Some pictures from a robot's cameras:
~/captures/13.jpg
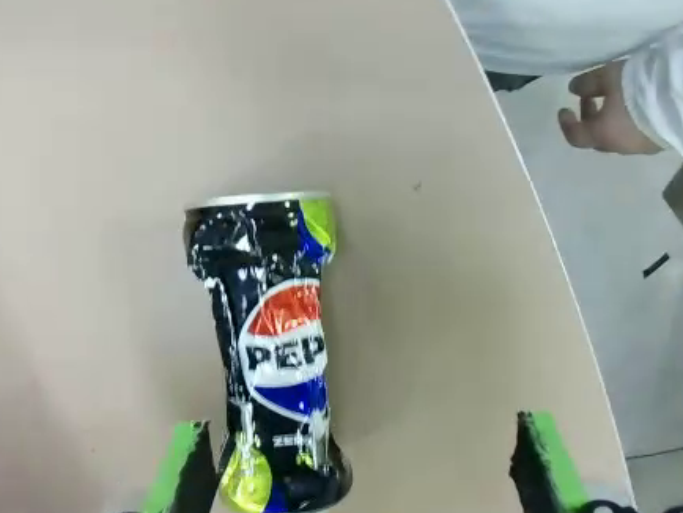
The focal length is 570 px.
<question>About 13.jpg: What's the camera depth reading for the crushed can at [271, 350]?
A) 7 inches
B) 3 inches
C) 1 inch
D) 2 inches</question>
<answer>A</answer>
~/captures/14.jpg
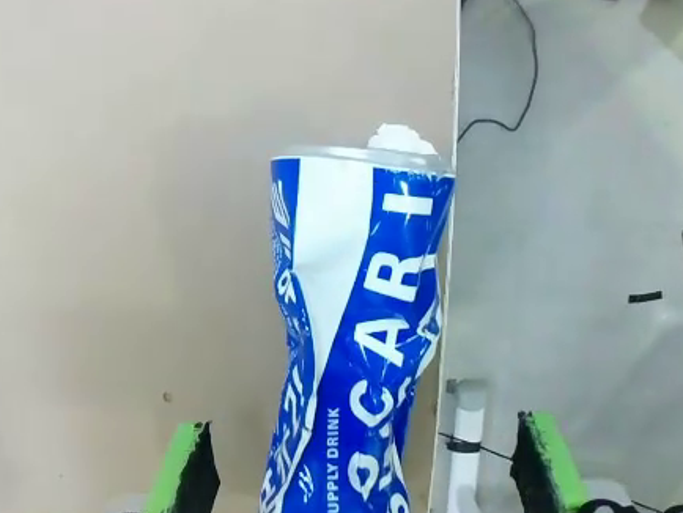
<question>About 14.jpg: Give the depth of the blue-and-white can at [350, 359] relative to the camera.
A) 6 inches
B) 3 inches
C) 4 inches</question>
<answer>A</answer>
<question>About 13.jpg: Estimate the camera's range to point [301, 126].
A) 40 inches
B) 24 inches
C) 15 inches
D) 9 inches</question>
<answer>D</answer>
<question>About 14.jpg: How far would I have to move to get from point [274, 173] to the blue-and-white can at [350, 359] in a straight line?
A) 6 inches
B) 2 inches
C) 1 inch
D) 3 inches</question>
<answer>B</answer>
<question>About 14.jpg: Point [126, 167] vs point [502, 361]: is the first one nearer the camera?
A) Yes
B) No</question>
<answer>A</answer>
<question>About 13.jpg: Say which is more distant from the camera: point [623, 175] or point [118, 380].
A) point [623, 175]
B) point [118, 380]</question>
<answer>A</answer>
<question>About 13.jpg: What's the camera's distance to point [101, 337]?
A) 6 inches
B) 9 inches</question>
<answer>B</answer>
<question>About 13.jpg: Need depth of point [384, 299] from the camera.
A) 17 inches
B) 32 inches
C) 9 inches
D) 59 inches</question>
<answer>C</answer>
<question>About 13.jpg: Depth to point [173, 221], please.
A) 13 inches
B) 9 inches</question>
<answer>B</answer>
